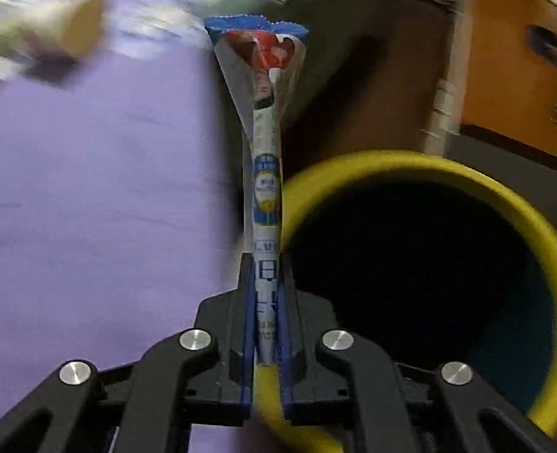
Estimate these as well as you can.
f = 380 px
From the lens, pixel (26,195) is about 0.20 m away.
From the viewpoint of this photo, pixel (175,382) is 0.07 m away.
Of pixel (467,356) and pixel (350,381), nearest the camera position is pixel (350,381).
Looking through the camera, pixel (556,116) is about 0.52 m away.
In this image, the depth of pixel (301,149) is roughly 1.35 m.
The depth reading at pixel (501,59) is 0.64 m.
